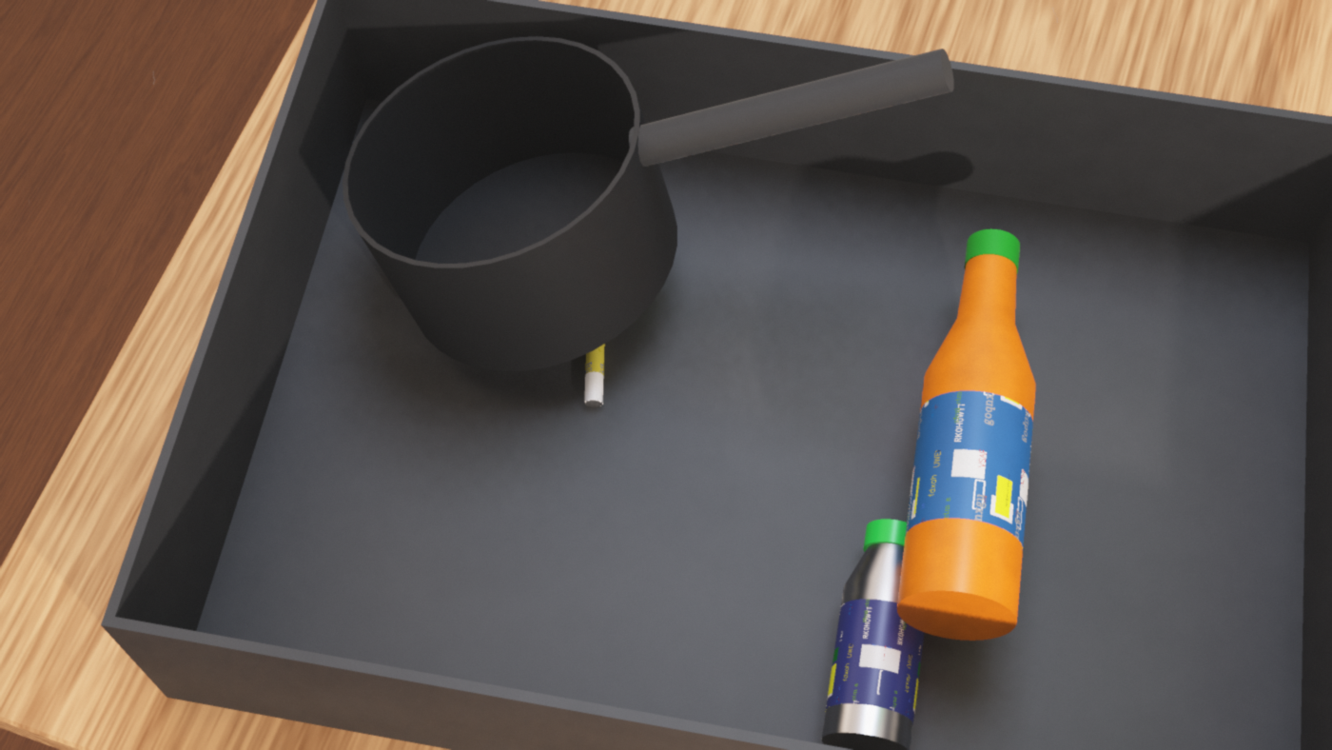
Of the two, the pot near (536,167) and the bottle near (971,461), the one nearest the camera is the bottle.
Between point (521,233) and point (378,713), the more distant from the lens is point (521,233).
In camera coordinates, the battery near (595,378) has a depth of ninety-nine centimetres.
Point (948,328) lies at roughly one hundred one centimetres from the camera.
From where the picture was taken, point (287,15) is about two hundred eighteen centimetres away.
The distance separating the battery near (595,378) and the bottle near (971,461) is roughly twenty-three centimetres.
The depth of point (385,321) is one hundred two centimetres.
